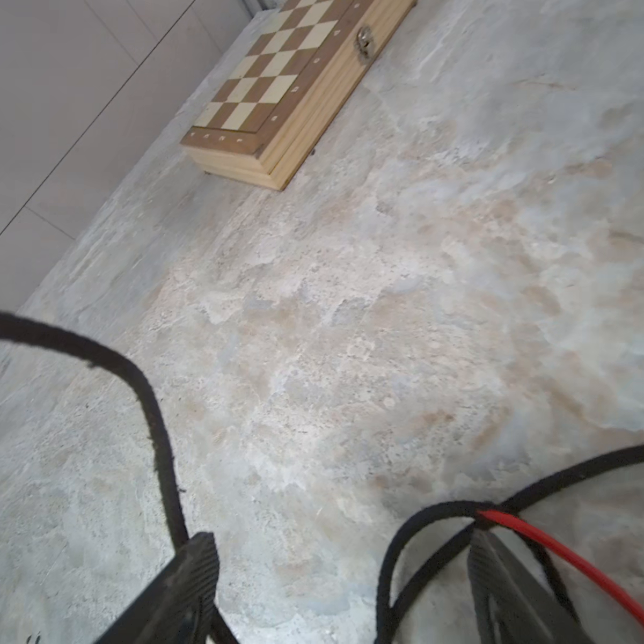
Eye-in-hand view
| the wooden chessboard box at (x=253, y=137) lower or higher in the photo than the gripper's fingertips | higher |
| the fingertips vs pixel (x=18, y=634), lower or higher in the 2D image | higher |
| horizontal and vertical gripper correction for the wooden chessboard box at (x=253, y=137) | 6 cm to the left, 10 cm up |
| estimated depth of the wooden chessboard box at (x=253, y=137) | 25 cm |
